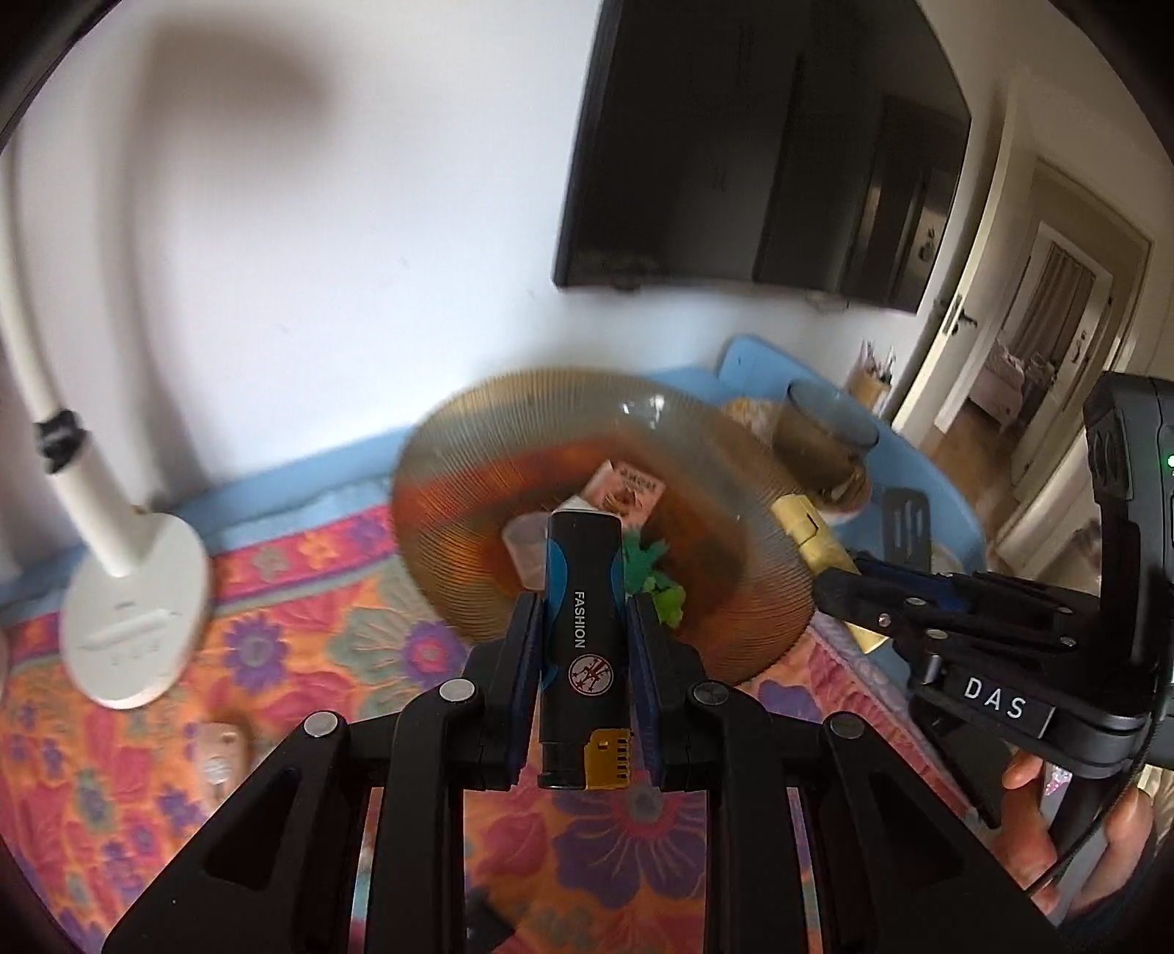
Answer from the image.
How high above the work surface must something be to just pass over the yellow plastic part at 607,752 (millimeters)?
Approximately 138 millimeters
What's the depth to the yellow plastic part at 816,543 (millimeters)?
Approximately 172 millimeters
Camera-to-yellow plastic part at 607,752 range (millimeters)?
Approximately 94 millimeters
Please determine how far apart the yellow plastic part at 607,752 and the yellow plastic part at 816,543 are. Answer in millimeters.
Approximately 128 millimeters
